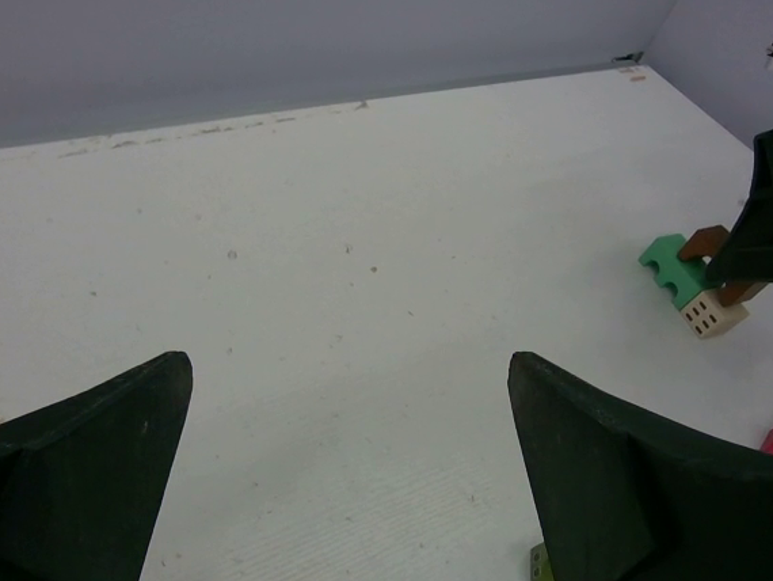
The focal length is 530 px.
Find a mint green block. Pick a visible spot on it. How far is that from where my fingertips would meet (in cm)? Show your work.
Where the fingertips would meet: pixel (344, 390), depth ~ 14.8 cm
Mint green block: pixel (682, 277), depth ~ 44.2 cm
Ahead = object depth - fingertip depth = 44.2 - 14.8 = 29.4 cm
Right of the fingertips ~ 26.9 cm
Down from the fingertips ~ -4.6 cm
Distance = sqrt(ahead**2 + right**2 + down**2) = sqrt(29.4**2 + 26.9**2 + (-4.6)**2) = 40.1 cm
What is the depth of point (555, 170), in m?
0.54
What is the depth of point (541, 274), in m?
0.45
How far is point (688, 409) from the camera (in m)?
0.40
